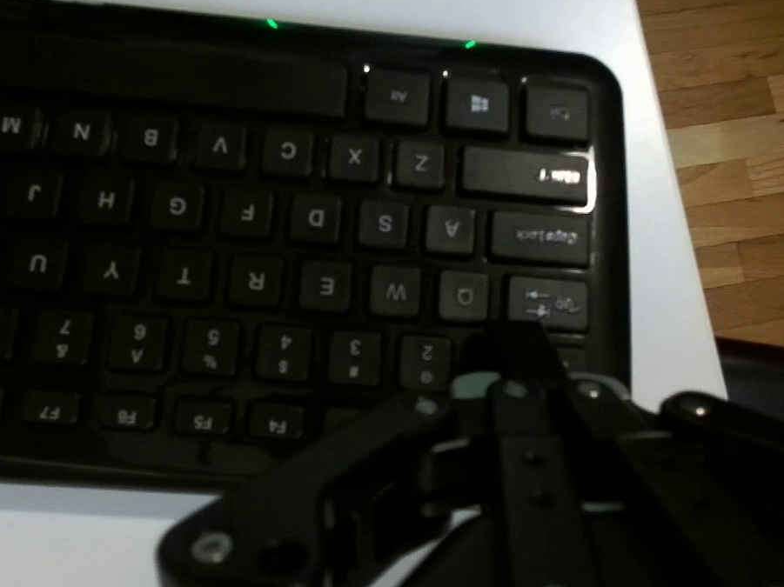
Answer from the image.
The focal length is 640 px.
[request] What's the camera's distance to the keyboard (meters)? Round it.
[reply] 0.17
